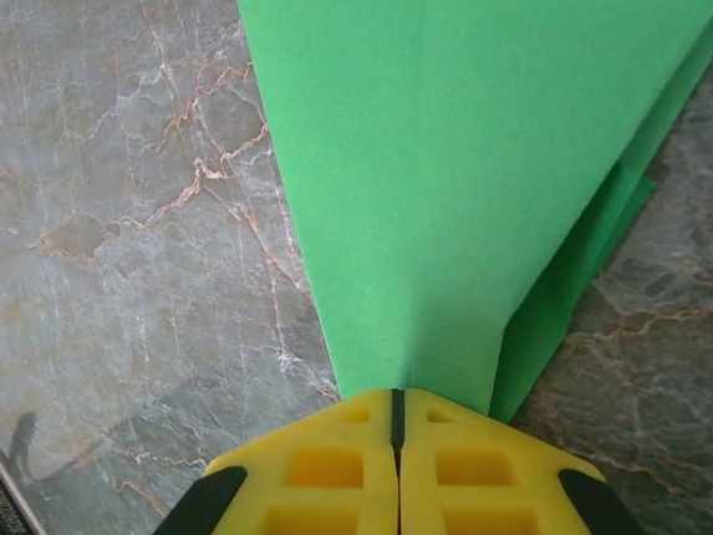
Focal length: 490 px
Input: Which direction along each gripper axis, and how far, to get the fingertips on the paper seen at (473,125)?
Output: 1.1 cm right, 5.4 cm up, 0.7 cm forward.
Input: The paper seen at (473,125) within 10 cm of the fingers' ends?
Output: Yes.
